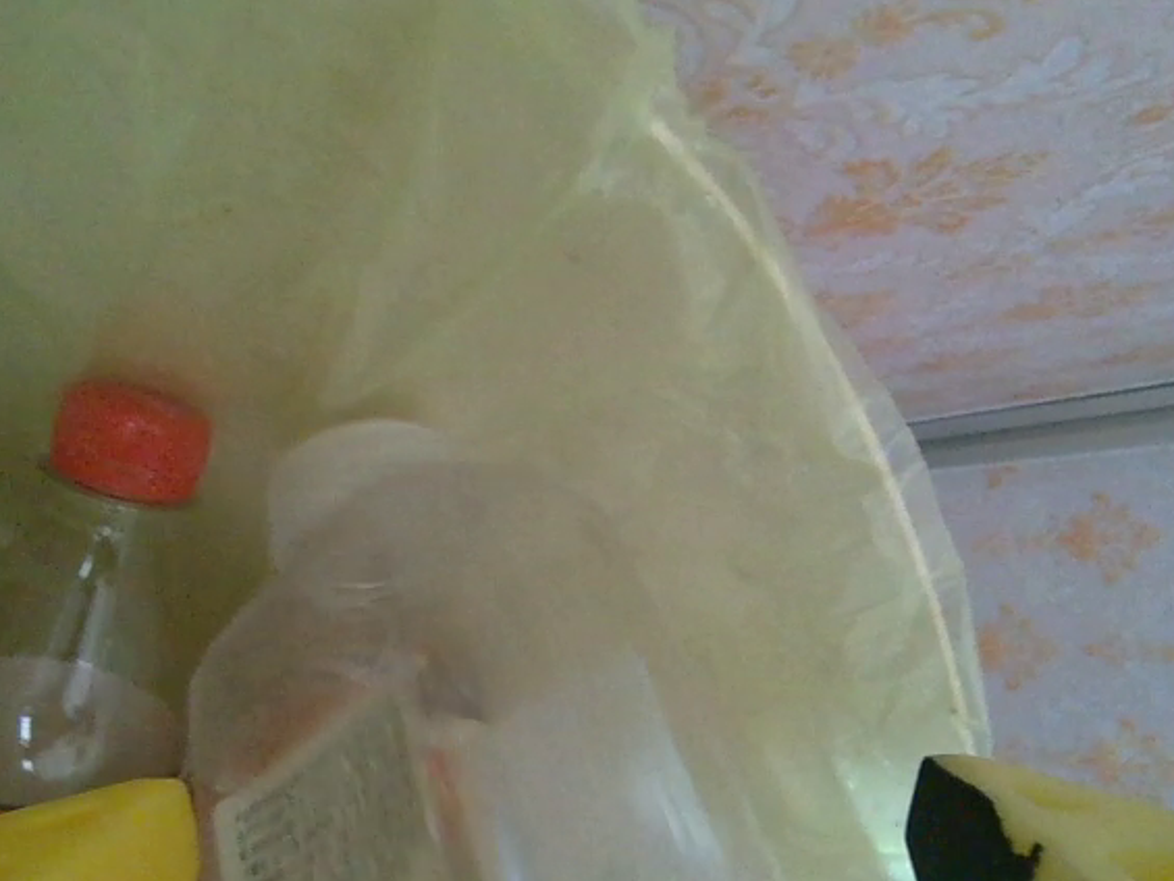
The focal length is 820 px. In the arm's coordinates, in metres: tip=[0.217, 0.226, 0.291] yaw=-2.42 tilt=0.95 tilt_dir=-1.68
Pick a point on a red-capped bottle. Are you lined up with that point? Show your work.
Red-capped bottle: pixel (38, 692)
Spot straight below the gripper: (141, 706)
Error right in the image ≈ -0.021 m
Error up in the image ≈ 0.004 m
Image right, in the arm's axes = (cos(yaw), sin(yaw)) = (cos(-2.42), sin(-2.42)) = (-0.751, -0.661)
Image up, in the arm's axes = (-sin(yaw), cos(yaw)) = (0.661, -0.751)
Move = error right * image right + error up * image up = -0.021 * (-0.751, -0.661) + 0.004 * (0.661, -0.751) = (0.018, 0.011) m
New position = tip + move = (0.217, 0.226) + (0.018, 0.011) = (0.235, 0.237) m
Length of the move = sqrt(0.018^2 + 0.011^2) = 0.021 m
Lined up (within 0.02 m)? 0.021 >= 0.02, so no
